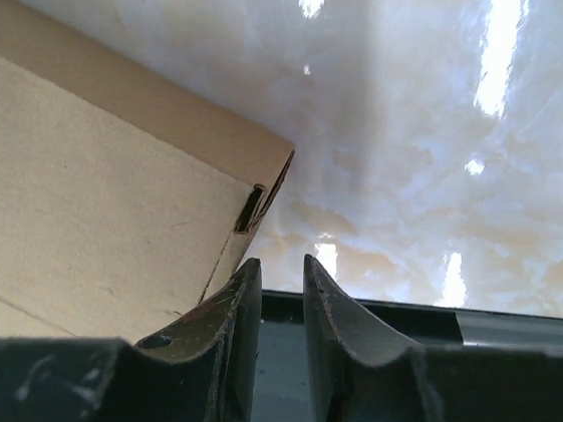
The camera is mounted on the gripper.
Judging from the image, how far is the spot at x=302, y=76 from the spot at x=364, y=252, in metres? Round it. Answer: 0.08 m
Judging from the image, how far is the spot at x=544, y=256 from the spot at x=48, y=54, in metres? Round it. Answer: 0.19 m
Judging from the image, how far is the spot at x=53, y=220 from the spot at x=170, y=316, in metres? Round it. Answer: 0.05 m
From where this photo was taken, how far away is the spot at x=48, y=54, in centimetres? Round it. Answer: Estimated at 13 cm.
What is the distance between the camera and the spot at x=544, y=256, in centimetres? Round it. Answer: Approximately 15 cm.
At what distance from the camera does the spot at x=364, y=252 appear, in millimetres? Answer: Looks like 171 mm.
